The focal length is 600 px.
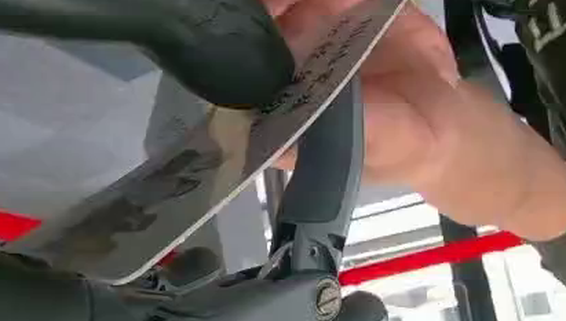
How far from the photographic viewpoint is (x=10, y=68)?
2.12 m

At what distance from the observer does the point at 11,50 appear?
2.01 m

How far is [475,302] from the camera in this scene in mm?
3310

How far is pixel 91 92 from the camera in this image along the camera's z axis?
7.710 feet

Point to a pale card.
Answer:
(251,141)

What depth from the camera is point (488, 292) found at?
3.31 m

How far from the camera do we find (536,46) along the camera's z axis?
0.80 meters

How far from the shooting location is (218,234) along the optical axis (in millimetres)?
1322
